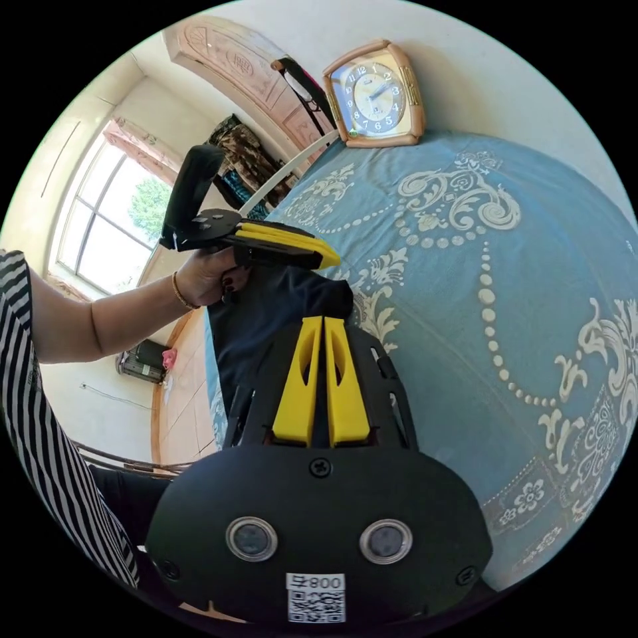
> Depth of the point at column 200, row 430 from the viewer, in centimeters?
101 centimeters
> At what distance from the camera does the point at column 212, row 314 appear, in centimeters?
32 centimeters
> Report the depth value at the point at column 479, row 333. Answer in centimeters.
11 centimeters
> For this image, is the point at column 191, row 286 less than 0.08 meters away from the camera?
No
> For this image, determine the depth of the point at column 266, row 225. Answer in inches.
7 inches
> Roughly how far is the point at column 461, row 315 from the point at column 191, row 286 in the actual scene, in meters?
0.27 meters
